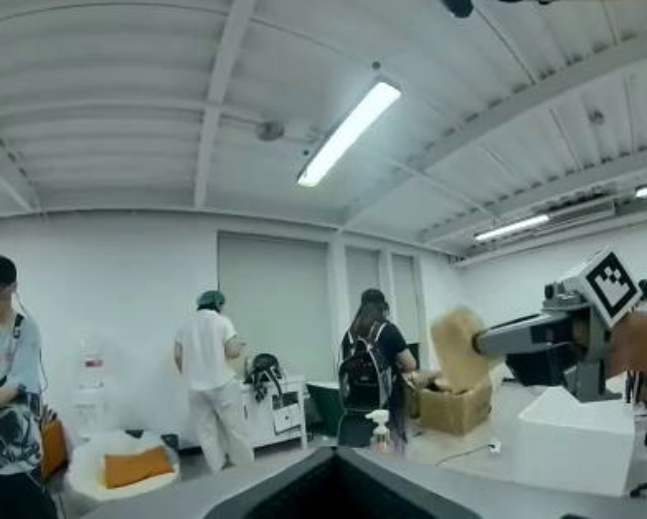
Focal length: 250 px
Operator: Estimate the distance between the camera and the point at (x=533, y=225).
(A) 6.0 ft
(B) 11.2 ft
Robot: (B)
Operator: Compute the depth of the point at (x=306, y=364) in camera coordinates.
(A) 29.6 ft
(B) 10.0 ft
(C) 50.9 ft
(D) 17.2 ft
Robot: (B)
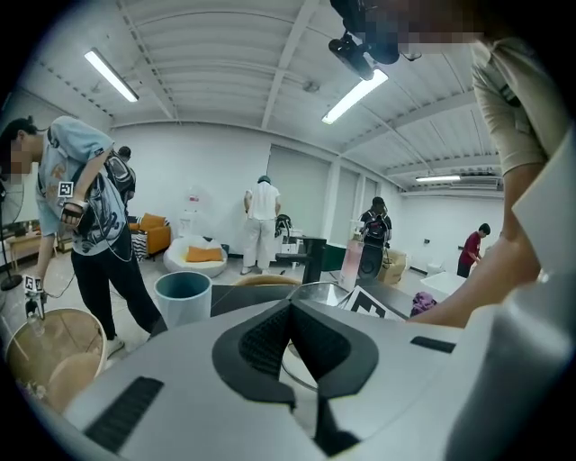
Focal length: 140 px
Operator: Estimate the distance between the camera and the point at (x=213, y=228).
(A) 8.1 ft
(B) 14.9 ft
Robot: (A)
Operator: Compute the depth of the point at (x=329, y=258) in camera coordinates.
(A) 4.2 ft
(B) 8.7 ft
Robot: (B)
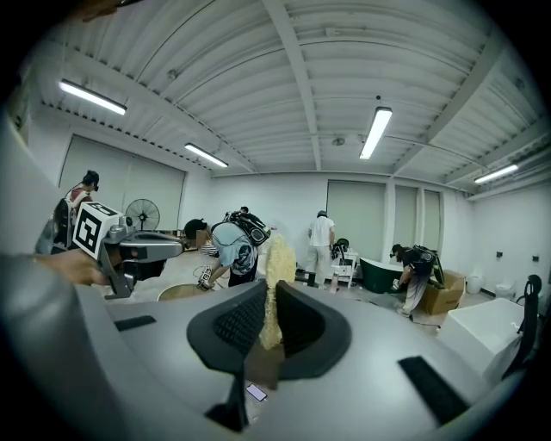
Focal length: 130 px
Operator: Estimate the distance between the camera and the point at (x=374, y=221).
(A) 9.5 ft
(B) 5.8 ft
Robot: (A)
Operator: Compute the depth of the point at (x=196, y=113) in camera coordinates.
(A) 28.7 ft
(B) 5.1 ft
(C) 9.0 ft
(D) 16.1 ft
Robot: (B)
